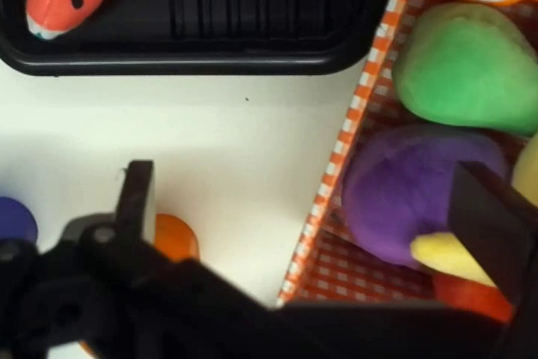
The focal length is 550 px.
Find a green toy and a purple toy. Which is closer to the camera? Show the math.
Green toy: at (472, 78), depth: about 24.8 cm
Purple toy: at (396, 195), depth: about 27.4 cm
Comparison: 24.8 < 27.4
Closer: green toy
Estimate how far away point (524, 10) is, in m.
0.290
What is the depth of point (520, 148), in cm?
28.4
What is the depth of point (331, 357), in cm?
7.5
